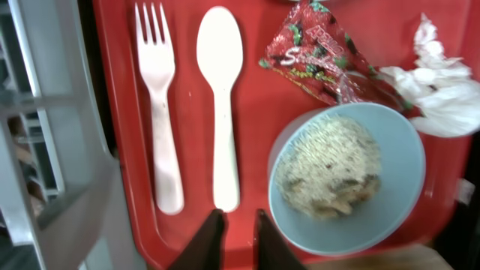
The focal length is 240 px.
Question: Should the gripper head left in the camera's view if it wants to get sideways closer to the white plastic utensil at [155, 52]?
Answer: yes

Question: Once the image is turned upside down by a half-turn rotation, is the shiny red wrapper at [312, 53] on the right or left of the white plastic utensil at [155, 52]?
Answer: left

